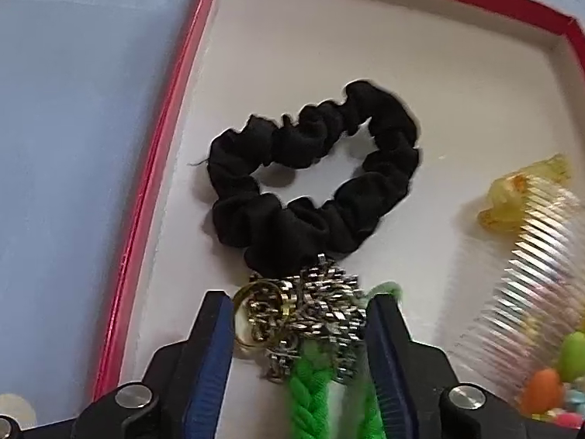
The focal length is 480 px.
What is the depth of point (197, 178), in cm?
17.5
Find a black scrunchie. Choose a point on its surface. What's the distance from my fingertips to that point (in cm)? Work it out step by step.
Where the fingertips would meet: pixel (298, 311), depth ≈ 13.1 cm
Black scrunchie: pixel (284, 240), depth ≈ 15.0 cm
Forward = object depth - fingertip depth = 15.0 - 13.1 = 1.9 cm
Right of the fingertips ≈ -0.4 cm
Down from the fingertips ≈ -1.8 cm
Distance = sqrt(forward^2 + right^2 + down^2) = sqrt(1.9^2 + (-0.4)^2 + (-1.8)^2) = 2.6 cm
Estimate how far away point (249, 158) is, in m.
0.16
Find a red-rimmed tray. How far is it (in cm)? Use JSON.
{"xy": [500, 76], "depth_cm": 23.5}
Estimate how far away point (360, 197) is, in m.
0.16
